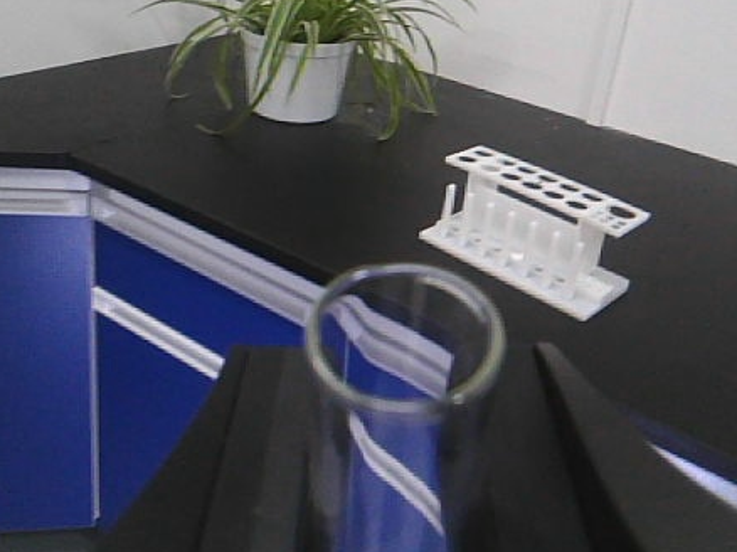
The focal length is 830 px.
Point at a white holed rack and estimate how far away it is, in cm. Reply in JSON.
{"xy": [530, 226], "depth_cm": 93.0}
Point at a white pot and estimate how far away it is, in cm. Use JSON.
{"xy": [313, 101], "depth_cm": 125.6}
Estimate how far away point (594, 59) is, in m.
1.428
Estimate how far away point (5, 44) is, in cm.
127.4
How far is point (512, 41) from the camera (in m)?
1.503
